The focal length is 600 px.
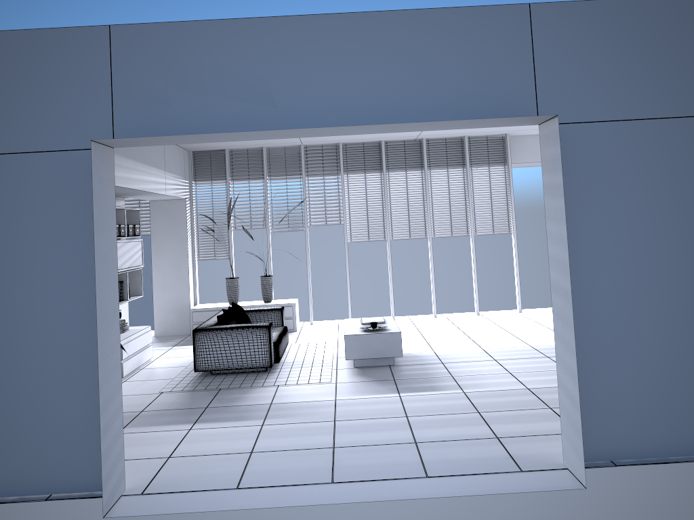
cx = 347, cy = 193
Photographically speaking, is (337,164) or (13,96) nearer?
(13,96)

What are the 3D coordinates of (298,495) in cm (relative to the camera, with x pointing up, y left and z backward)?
(-184, 29, -363)

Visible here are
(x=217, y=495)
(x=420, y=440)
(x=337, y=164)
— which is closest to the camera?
(x=217, y=495)

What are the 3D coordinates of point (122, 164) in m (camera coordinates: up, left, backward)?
(0.34, 2.65, -7.05)

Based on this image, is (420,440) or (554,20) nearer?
(554,20)

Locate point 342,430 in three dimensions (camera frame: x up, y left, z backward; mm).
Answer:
(-1883, 35, -4749)

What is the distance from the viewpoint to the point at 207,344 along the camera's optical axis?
6744 millimetres

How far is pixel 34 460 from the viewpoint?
12.6ft

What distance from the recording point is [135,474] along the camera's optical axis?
13.4ft

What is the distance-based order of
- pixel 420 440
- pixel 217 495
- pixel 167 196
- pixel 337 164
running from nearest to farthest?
1. pixel 217 495
2. pixel 420 440
3. pixel 167 196
4. pixel 337 164

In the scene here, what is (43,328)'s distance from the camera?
390 centimetres

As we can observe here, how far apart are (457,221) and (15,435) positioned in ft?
25.1

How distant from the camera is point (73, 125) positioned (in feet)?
13.0

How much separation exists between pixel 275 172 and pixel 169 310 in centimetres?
290

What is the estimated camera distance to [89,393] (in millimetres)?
3877

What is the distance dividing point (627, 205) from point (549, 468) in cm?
178

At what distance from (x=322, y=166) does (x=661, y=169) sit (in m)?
6.83

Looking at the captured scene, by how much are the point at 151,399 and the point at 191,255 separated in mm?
4220

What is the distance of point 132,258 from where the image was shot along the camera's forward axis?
26.5 feet

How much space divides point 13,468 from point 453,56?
12.9 feet

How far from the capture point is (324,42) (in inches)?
158

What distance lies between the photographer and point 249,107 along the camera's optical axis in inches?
157

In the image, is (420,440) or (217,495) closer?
(217,495)
